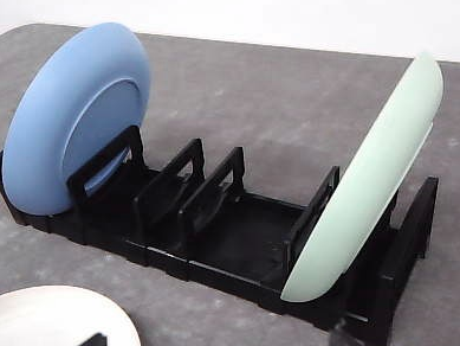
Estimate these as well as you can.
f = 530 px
Which side, right or left, should the arm veer to avoid clipping the blue plate near (x=89, y=93)?
A. right B. left
A.
Moving sideways at a steady speed, the blue plate near (x=89, y=93) would exit the picture slowest by heading which way, right or left?
A. left B. right
B.
